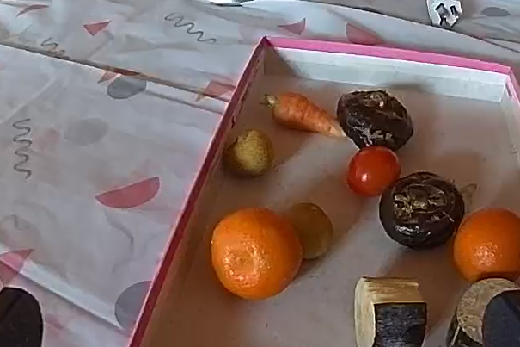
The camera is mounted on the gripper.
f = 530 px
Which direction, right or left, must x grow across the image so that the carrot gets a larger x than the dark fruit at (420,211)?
left
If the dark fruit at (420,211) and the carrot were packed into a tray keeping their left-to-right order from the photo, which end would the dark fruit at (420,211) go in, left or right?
right
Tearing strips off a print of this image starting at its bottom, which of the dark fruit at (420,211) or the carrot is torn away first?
the dark fruit
